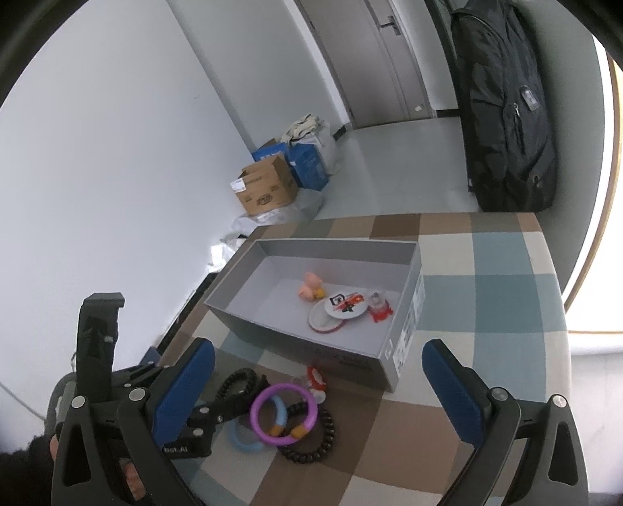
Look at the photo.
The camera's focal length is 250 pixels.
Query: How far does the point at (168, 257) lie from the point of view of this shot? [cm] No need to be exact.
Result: 97 centimeters
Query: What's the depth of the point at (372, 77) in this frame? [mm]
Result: 1888 millimeters
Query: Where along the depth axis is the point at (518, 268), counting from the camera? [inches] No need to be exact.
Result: 7 inches
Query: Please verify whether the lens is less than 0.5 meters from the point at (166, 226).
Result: No
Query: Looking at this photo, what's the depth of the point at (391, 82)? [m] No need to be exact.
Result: 1.85 meters
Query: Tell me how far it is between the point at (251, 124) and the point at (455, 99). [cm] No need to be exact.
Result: 180 centimeters
